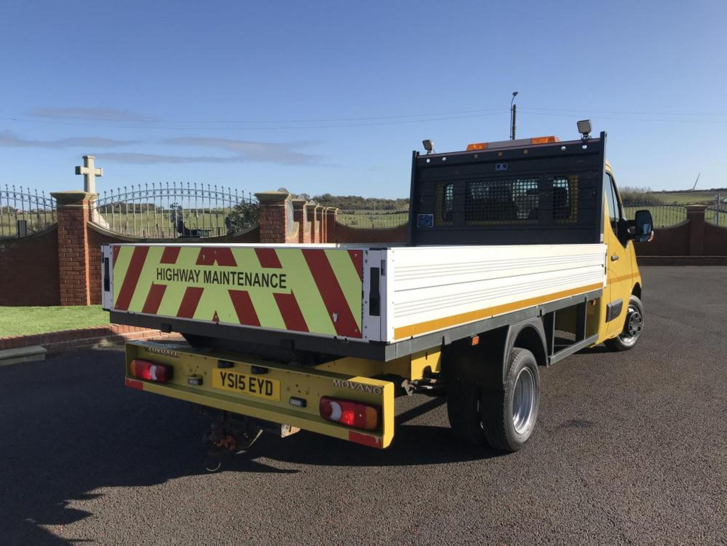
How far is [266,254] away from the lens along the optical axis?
3375 mm

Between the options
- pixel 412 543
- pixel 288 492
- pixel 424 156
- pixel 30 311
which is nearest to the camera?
pixel 412 543

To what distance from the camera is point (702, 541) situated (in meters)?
3.12

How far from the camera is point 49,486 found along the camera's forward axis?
12.5 ft

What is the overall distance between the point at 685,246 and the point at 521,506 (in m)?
24.3

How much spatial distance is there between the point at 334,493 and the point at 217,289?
5.04 ft

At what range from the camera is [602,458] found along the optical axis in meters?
4.25

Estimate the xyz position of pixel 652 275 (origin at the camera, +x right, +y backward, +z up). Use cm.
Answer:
(971, -1908, -8)

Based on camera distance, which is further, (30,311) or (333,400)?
(30,311)

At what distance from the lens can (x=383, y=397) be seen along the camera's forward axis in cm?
320

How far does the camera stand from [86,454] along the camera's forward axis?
4.33 metres

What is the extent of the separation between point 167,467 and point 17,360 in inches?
155

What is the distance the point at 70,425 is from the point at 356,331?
10.9ft

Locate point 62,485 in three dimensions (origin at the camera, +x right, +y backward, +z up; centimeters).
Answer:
(-203, -382, -143)

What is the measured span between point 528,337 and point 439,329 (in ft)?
5.15

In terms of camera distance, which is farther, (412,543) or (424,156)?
(424,156)

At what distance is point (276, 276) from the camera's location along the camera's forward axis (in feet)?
10.9

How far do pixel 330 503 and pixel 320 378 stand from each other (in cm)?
82

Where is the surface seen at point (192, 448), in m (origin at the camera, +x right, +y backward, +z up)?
(-1.35, -4.47, -1.38)

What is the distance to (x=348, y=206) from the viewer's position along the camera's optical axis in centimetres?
5500

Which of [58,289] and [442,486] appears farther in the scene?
[58,289]

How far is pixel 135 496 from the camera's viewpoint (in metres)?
3.67

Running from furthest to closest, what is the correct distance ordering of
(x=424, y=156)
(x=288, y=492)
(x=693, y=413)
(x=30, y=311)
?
(x=30, y=311) → (x=424, y=156) → (x=693, y=413) → (x=288, y=492)
